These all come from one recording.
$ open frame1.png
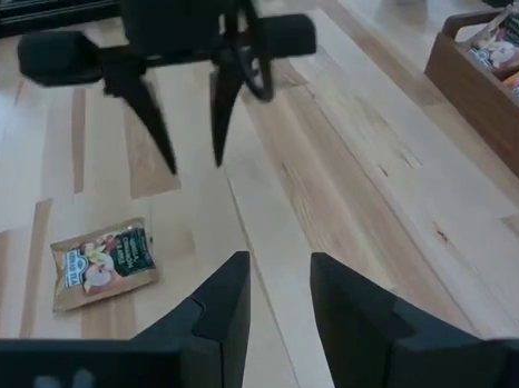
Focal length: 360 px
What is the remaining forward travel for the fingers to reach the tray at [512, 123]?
0.223m or so.
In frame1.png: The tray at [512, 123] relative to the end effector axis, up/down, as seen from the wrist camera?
Estimate: 0.011m up.
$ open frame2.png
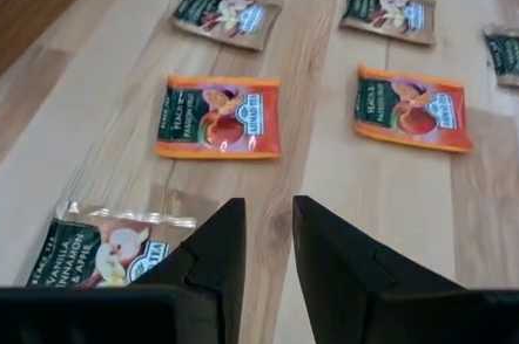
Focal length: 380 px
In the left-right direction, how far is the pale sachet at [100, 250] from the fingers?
0.080m to the left or so.
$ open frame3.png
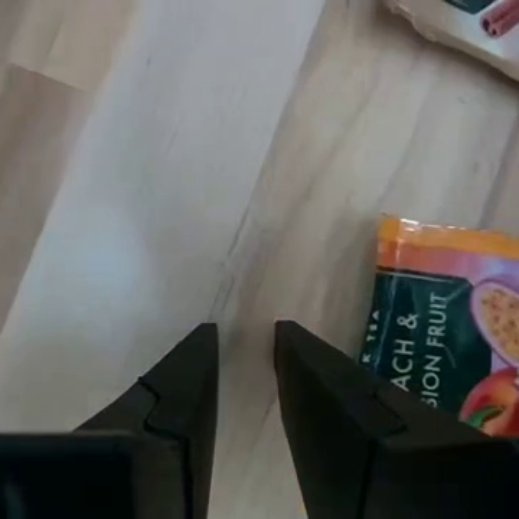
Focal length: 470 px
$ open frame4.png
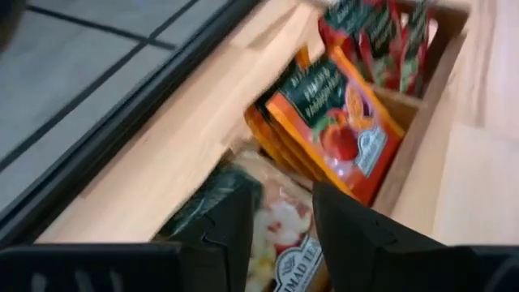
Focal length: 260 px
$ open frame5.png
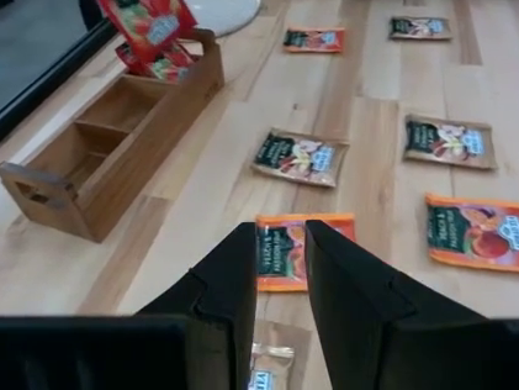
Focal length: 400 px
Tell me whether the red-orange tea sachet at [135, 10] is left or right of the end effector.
The answer is left.
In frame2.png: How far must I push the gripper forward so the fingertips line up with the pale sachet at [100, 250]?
I'd say 0.067m.
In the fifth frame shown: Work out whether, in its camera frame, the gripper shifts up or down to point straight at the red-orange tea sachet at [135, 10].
Up.
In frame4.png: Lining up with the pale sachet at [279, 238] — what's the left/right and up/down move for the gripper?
Move 0.002m to the left and 0.023m down.
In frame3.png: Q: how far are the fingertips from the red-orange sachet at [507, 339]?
About 0.059m straight-line.
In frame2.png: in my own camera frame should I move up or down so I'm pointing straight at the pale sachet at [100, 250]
Down, in its own frame.
